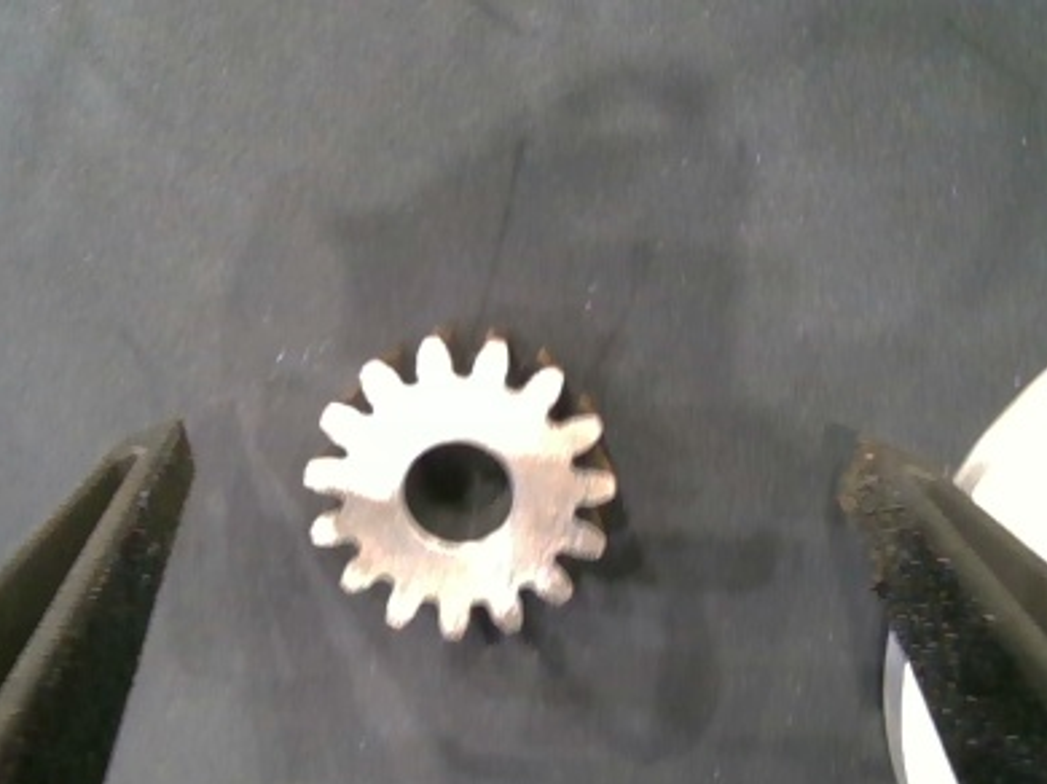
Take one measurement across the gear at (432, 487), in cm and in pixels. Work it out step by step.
True span ≈ 4.3 cm
Edge pixels: (310, 487), (613, 487)
Apparent span = 613 − 310 = 303 px
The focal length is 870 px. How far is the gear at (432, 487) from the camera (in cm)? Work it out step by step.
Depth = focal length × true span / apparent span = 870 × 4.3 / 303 = 12.3 cm
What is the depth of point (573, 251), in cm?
13.2
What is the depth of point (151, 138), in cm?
13.2
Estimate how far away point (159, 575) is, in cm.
11.6
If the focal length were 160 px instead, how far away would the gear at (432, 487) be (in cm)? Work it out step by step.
Depth = focal length × true span / apparent span = 160 × 4.3 / 303 = 2.3 cm
